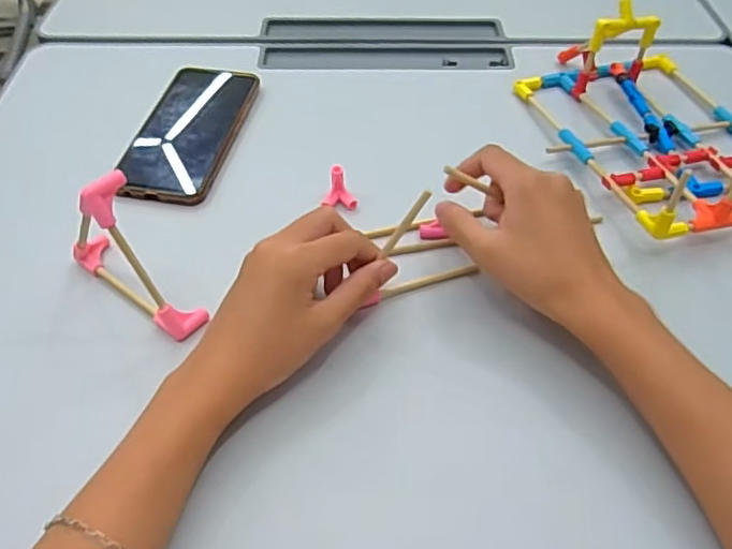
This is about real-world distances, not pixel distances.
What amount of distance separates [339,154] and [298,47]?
162 mm

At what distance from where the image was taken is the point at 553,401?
366 millimetres

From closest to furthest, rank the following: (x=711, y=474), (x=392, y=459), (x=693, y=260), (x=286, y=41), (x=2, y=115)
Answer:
(x=711, y=474) < (x=392, y=459) < (x=693, y=260) < (x=2, y=115) < (x=286, y=41)

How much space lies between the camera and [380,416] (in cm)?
37.2

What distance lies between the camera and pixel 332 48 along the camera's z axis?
24.78 inches

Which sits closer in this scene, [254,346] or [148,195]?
[254,346]

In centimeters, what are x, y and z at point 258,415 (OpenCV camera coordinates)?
(-6.1, 8.0, 35.7)

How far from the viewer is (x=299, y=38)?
63.9cm

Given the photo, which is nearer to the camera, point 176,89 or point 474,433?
point 474,433

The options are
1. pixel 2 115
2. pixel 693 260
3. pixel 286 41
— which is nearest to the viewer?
pixel 693 260

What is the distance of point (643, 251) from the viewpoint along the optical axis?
1.474 ft

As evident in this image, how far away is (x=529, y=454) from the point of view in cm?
35.9

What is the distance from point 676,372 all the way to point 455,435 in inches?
4.87

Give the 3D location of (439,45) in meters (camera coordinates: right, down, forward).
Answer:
(0.074, -0.230, 0.635)

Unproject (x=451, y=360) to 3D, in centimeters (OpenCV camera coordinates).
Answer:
(5.2, 5.3, 38.9)

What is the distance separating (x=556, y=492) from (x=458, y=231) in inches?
6.31

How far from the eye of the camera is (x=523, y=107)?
1.822 feet

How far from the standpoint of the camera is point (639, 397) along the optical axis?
340mm

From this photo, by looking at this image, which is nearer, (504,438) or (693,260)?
(504,438)

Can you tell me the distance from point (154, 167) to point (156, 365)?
0.552 feet

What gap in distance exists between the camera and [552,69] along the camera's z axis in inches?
23.47

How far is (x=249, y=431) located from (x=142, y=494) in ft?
0.227

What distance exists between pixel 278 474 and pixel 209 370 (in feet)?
0.226
